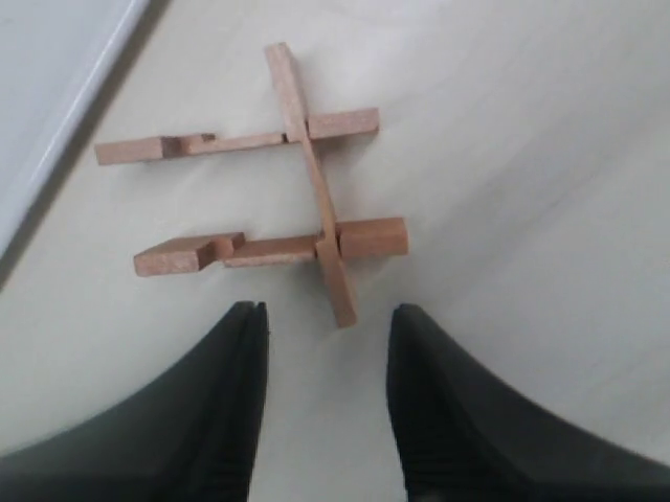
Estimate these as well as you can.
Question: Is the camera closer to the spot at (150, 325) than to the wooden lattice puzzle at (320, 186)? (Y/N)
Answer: N

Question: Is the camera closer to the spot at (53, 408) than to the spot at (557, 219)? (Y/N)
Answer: N

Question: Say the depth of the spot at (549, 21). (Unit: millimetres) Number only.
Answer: 140

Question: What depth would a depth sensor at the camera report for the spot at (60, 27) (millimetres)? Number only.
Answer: 153

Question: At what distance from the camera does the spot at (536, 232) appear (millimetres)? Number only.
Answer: 150

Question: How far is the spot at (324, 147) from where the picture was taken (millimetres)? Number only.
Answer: 152

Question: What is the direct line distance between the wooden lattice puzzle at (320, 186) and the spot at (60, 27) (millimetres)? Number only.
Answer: 91

